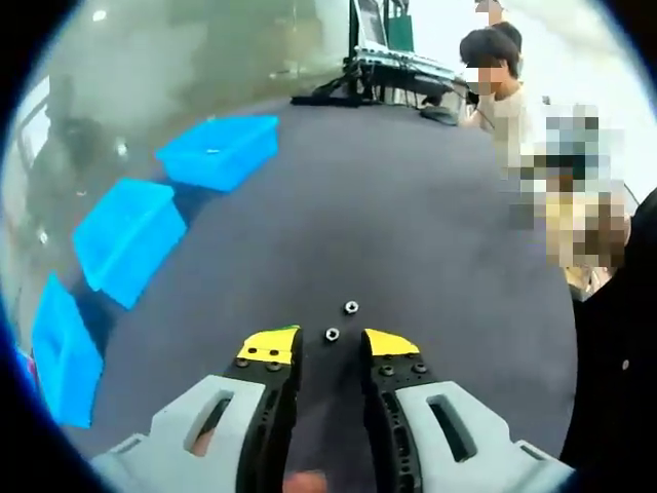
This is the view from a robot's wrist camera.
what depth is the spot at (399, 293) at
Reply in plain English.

Close to 6 inches.

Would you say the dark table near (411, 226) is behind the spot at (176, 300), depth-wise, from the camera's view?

Yes.

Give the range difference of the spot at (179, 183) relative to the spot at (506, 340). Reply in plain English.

My estimate is 5 inches.

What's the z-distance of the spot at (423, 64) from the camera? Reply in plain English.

15 inches or so.

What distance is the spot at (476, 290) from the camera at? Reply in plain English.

6 inches or so.

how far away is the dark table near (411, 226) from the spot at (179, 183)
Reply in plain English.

They're about 12 inches apart.

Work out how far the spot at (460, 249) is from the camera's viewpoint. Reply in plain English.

Approximately 7 inches.

